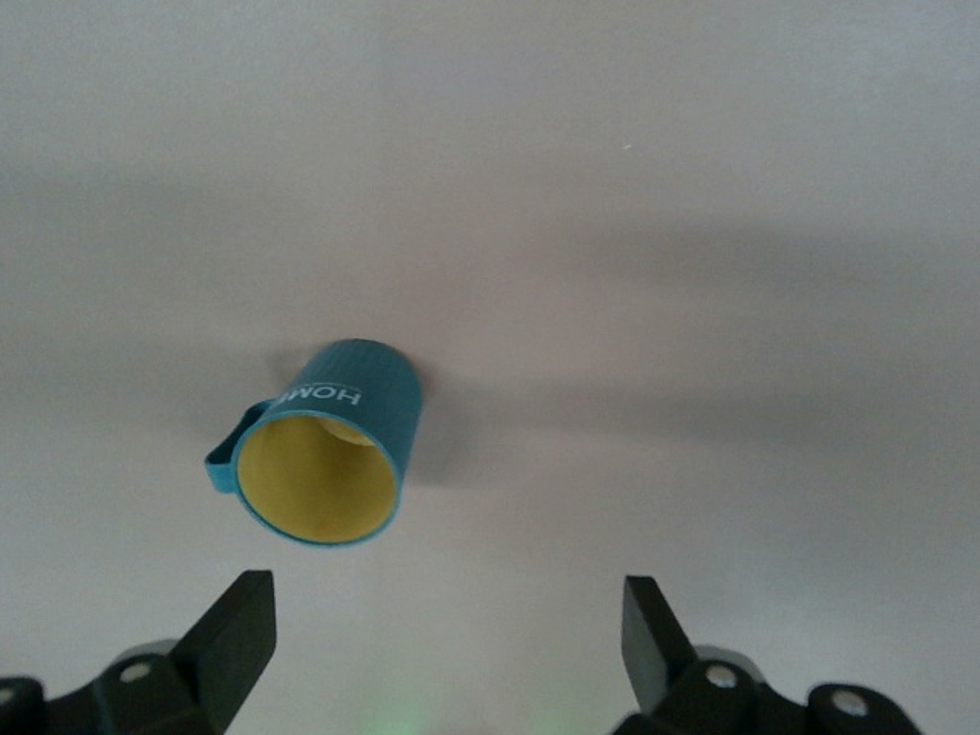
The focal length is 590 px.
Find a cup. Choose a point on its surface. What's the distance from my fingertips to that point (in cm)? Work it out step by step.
Where the fingertips would meet: at (454, 585), depth ≈ 16.4 cm
Cup: at (314, 458), depth ≈ 35.6 cm
Ahead = object depth - fingertip depth = 35.6 - 16.4 = 19.2 cm
Right of the fingertips ≈ -9.7 cm
Down from the fingertips ≈ -0.6 cm
Distance = √(ahead² + right² + down²) = √(19.2² + (-9.7)² + (-0.6)²) = 21.5 cm
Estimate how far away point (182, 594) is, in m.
0.45
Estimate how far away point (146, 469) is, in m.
0.40
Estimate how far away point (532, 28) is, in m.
0.28
